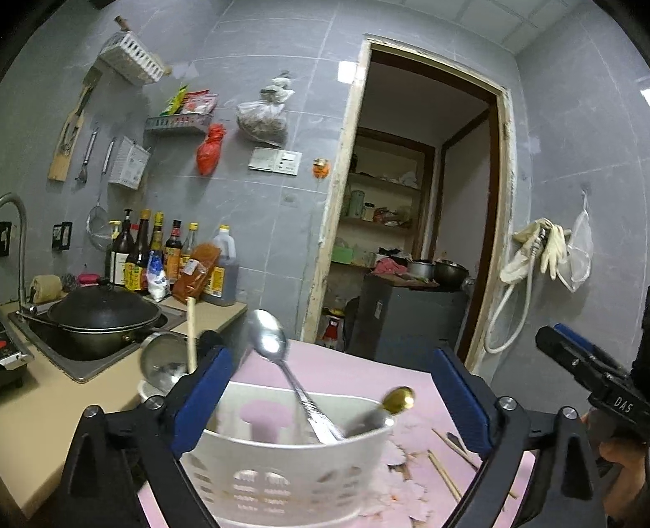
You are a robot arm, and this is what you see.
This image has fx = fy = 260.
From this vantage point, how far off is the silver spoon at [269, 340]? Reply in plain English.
Approximately 22.1 centimetres.

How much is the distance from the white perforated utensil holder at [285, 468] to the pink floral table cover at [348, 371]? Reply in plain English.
37.6 centimetres or so.

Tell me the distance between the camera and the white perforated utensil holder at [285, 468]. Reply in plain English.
The depth is 11.9 centimetres.

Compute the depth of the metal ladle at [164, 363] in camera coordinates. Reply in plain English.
Roughly 14.8 centimetres from the viewpoint.

